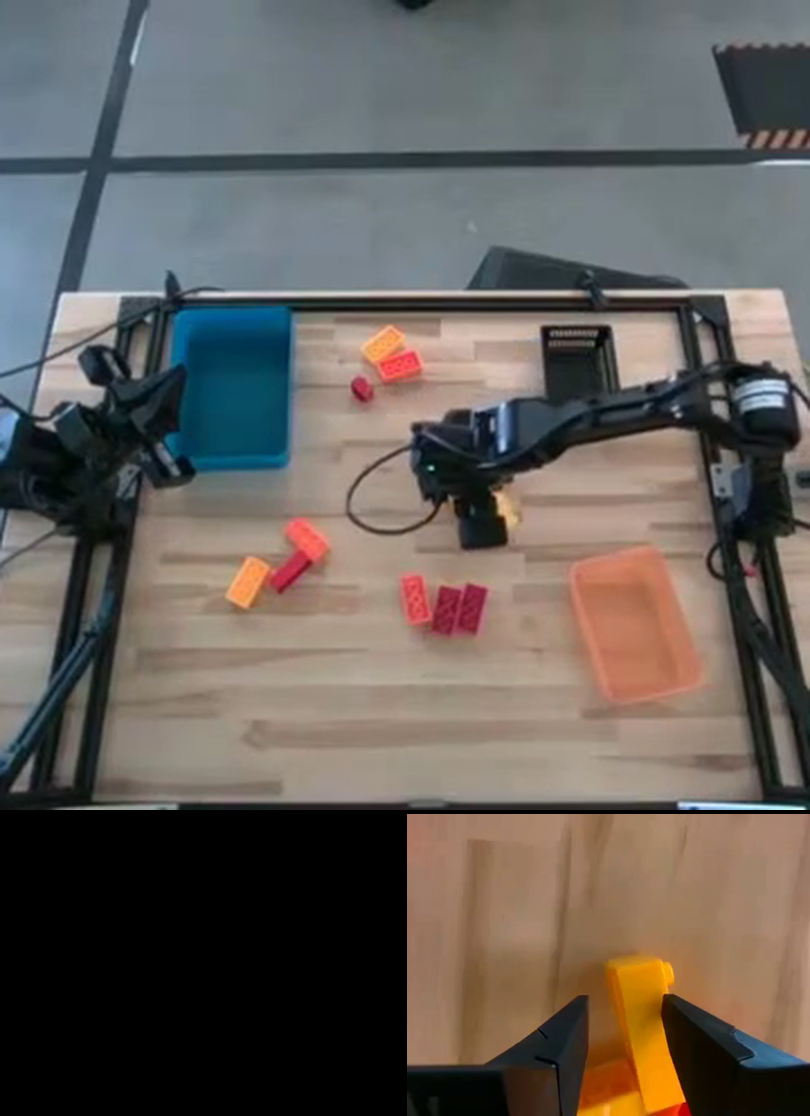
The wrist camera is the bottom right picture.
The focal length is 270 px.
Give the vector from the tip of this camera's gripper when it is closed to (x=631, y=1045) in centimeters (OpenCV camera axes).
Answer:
(-0.1, 1.5, 0.2)

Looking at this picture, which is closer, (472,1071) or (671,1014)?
(472,1071)

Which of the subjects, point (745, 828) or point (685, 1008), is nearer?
point (685, 1008)

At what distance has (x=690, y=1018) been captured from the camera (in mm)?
85

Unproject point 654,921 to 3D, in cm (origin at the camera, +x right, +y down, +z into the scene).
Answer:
(2.3, -2.1, 13.6)

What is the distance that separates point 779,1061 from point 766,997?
10.2 centimetres

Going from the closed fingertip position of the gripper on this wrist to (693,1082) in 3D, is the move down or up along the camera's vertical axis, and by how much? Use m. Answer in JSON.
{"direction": "down", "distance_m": 0.019}

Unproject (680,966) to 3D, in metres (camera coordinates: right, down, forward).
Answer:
(0.037, 0.001, 0.141)

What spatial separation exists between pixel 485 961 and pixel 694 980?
104 millimetres

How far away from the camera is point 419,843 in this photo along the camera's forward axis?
0.12m

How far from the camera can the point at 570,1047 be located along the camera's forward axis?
2.69 inches

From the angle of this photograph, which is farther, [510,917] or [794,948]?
[794,948]

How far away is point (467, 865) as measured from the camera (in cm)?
12.2

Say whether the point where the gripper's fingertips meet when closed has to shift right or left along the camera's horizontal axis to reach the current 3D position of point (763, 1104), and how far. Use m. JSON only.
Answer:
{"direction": "right", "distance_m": 0.021}

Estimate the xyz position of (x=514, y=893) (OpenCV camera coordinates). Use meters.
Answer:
(-0.044, -0.033, 0.126)

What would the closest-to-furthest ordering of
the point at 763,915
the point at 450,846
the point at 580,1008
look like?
the point at 580,1008, the point at 450,846, the point at 763,915

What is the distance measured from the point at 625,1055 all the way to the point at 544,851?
0.11m

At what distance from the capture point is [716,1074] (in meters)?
0.07

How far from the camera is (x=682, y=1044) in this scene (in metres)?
0.09

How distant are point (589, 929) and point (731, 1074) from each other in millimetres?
89

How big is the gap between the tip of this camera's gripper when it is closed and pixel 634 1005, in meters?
0.002

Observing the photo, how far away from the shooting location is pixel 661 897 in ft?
0.44

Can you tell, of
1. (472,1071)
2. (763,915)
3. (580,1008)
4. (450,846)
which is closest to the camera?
(472,1071)

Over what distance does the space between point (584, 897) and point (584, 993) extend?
0.152ft

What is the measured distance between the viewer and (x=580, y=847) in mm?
127

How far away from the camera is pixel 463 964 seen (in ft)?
0.42

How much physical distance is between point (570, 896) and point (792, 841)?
0.12 metres
